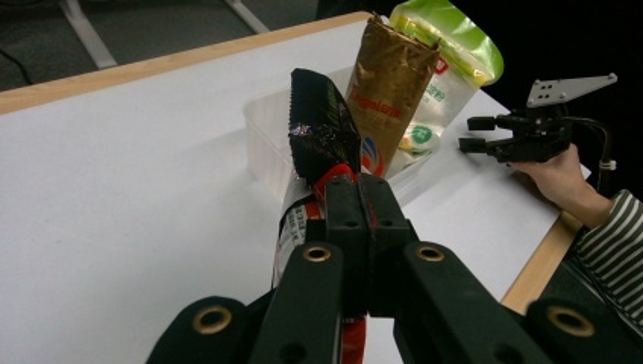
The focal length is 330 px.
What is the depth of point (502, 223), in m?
0.449
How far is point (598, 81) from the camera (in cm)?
38.1
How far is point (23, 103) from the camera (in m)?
0.380
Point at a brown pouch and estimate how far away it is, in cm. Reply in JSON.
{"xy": [396, 62], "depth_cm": 33.6}
